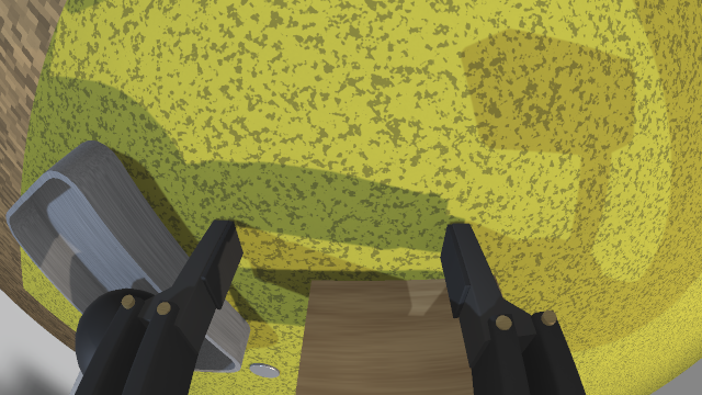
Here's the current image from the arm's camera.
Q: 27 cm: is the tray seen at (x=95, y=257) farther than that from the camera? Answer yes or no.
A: No
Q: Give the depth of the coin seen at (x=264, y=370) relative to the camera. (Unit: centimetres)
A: About 19.2 cm
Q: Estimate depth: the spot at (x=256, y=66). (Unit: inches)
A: About 3.3 in
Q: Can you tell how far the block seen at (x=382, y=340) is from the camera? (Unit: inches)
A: About 4.3 in
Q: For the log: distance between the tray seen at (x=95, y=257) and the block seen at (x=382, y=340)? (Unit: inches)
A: About 6.2 in
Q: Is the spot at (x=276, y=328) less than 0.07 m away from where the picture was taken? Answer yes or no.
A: No
